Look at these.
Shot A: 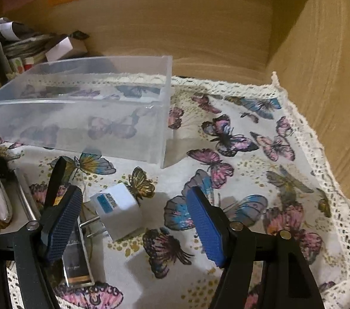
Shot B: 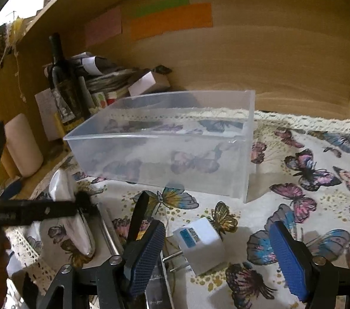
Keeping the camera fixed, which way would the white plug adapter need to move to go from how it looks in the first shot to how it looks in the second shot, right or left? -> Right.
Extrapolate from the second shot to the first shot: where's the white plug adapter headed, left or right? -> Left.
